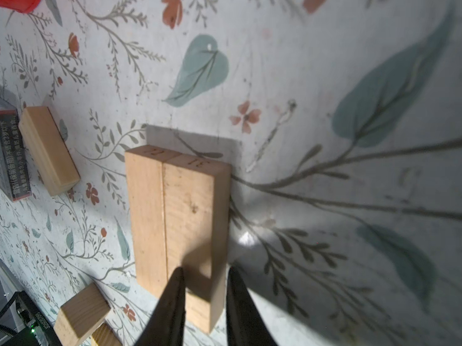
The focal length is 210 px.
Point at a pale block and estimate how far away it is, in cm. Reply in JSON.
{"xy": [196, 178], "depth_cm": 7.9}
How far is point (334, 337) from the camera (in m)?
0.078
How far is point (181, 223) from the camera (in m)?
0.088
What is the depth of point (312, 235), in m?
0.074
